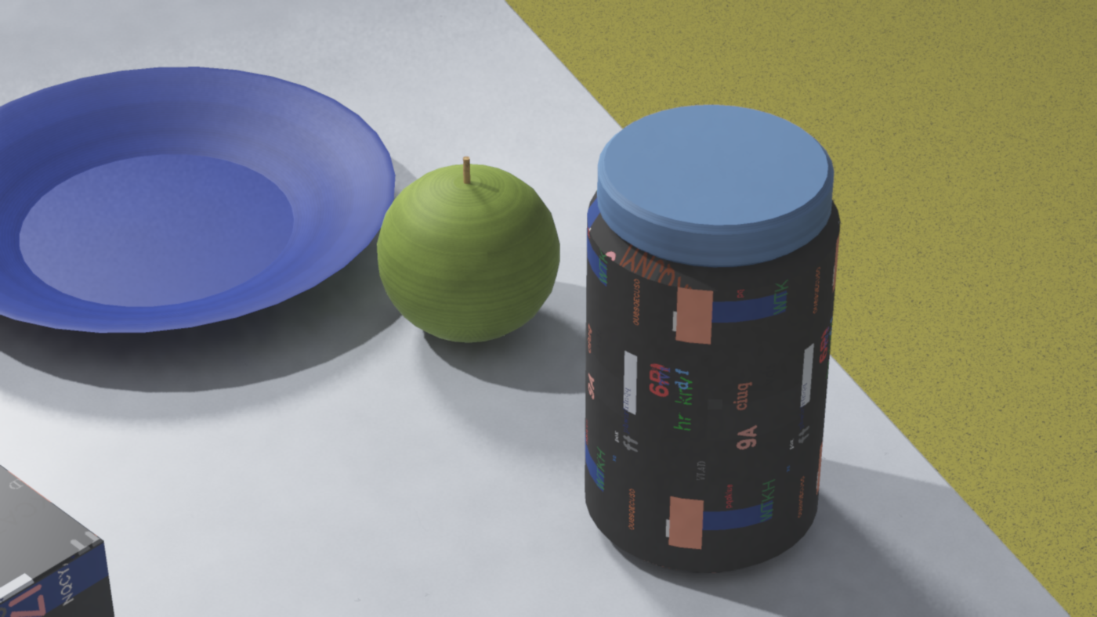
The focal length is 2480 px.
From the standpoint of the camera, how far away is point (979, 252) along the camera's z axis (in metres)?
2.223

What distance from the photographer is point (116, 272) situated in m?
0.934

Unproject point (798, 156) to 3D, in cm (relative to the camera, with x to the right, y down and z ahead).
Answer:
(7.6, -4.6, 75.2)

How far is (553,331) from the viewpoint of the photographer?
910 millimetres

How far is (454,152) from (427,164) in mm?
14

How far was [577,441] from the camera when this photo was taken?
2.815 ft

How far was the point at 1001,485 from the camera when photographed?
195.9 centimetres

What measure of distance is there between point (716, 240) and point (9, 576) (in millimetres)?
223

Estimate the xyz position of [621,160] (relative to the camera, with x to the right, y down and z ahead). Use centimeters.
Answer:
(2.2, -4.5, 75.1)

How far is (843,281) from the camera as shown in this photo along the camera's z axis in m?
2.187

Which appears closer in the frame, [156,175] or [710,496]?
[710,496]

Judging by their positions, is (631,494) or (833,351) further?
(833,351)

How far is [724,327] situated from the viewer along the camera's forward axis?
73.8cm

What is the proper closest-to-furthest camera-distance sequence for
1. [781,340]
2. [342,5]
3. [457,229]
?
[781,340] → [457,229] → [342,5]

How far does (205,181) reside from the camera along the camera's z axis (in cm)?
98.5

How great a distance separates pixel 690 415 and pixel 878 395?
1.317m

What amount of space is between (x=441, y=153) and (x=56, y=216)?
15.7 centimetres

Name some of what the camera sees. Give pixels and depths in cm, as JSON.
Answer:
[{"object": "jar", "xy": [708, 336], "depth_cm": 73.9}]
